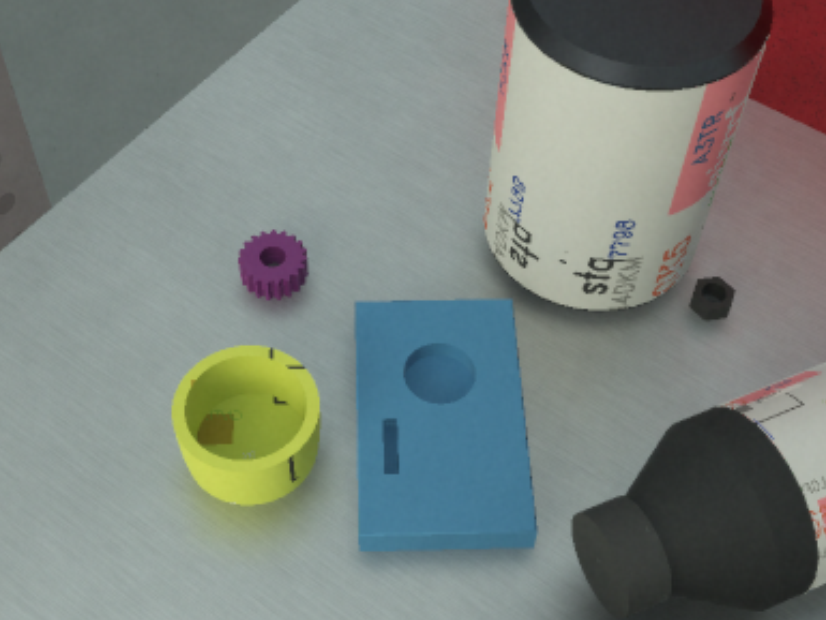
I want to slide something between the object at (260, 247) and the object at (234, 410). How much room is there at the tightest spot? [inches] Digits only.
1.3
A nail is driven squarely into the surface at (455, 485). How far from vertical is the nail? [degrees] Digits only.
0
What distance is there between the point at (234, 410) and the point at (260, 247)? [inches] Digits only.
2.4
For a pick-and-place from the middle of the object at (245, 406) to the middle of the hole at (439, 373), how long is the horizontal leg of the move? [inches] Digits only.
2.4
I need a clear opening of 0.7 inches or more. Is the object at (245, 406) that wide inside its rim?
Yep
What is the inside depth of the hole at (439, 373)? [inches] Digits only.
0.3
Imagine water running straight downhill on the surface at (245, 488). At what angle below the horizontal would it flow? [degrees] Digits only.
87
